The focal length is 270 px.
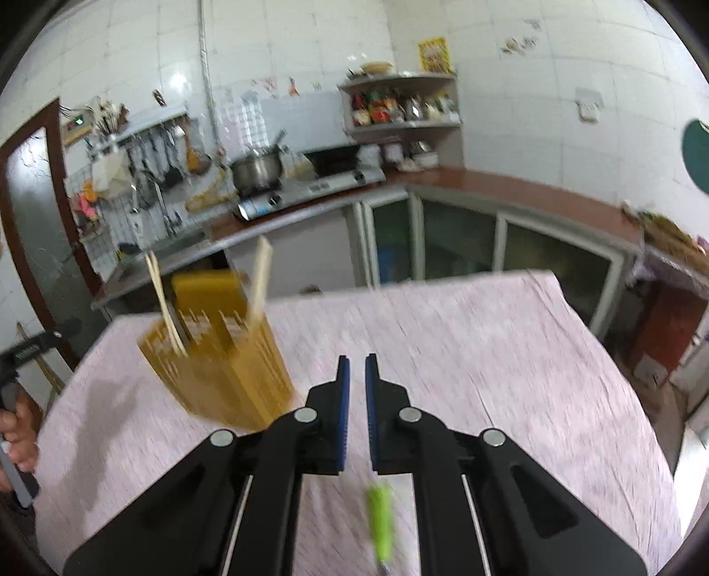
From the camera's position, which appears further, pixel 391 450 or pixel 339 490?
pixel 339 490

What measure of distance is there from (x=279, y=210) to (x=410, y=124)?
0.934 meters

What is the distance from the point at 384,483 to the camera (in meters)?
0.218

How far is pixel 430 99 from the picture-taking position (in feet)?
4.445

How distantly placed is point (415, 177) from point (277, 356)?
1.375m

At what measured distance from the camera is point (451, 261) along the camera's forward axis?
1.343m

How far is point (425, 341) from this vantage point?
1.237 feet

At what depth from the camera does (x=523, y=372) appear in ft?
0.962

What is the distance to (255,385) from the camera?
24.1 centimetres

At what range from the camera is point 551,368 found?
0.285 m

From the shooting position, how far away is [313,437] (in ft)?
0.244

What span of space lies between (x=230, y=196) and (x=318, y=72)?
0.969 meters

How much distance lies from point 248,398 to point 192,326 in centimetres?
14.6

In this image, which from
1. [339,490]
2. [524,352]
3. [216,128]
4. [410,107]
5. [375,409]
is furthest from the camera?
[410,107]

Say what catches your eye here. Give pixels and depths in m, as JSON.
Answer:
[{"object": "green-handled utensil", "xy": [380, 519], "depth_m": 0.181}]

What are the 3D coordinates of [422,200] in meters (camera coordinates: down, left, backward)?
(-0.459, -0.338, -1.302)

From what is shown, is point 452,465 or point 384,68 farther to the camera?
point 384,68

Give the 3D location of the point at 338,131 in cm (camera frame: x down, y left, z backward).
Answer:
(-104.8, 10.9, -157.1)
